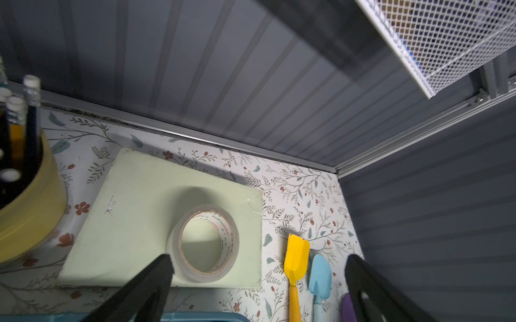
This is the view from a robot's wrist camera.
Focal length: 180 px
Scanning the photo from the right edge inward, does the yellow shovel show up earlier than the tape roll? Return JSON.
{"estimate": "yes"}

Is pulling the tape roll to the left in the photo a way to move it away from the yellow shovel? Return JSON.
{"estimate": "yes"}

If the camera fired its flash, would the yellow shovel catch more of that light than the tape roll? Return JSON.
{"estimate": "no"}

